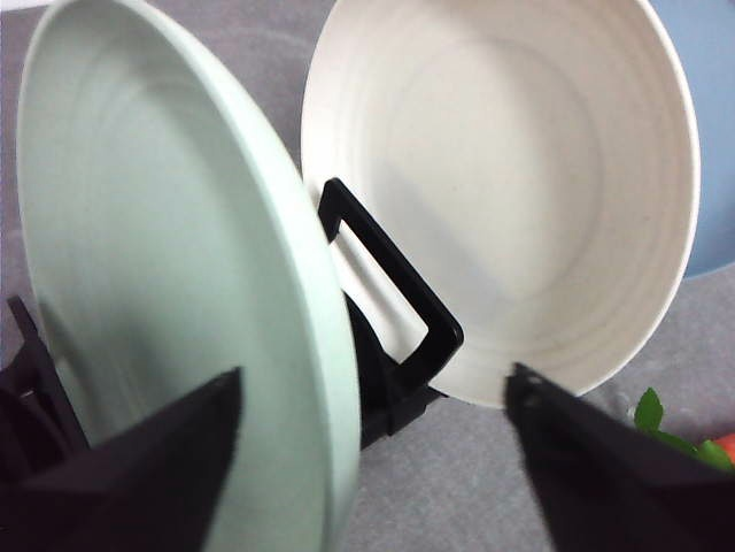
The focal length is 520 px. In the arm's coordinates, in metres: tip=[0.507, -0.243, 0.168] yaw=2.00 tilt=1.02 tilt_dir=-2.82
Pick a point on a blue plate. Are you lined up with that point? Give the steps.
Blue plate: pixel (701, 28)
Where the gripper would land if it went straight down: (323, 525)
Gap right in the picture ≈ 0.189 m
Gap up in the picture ≈ 0.232 m
Picture right, in the arm's axes = (cos(yaw), sin(yaw)) = (cos(2.00), sin(2.00)) = (-0.416, 0.909)
Picture up, in the arm's axes = (-sin(yaw), cos(yaw)) = (-0.909, -0.416)
Move = gap right × picture right + gap up × picture up = 0.189 × (-0.416, 0.909) + 0.232 × (-0.909, -0.416) = (-0.290, 0.075) m
New position = tip + move = (0.507, -0.243) + (-0.290, 0.075) = (0.217, -0.168) m
Length of the move = √((-0.290)² + 0.075²) = 0.300 m
Lined up (within 0.02 m)? 0.300 ≥ 0.02, so no
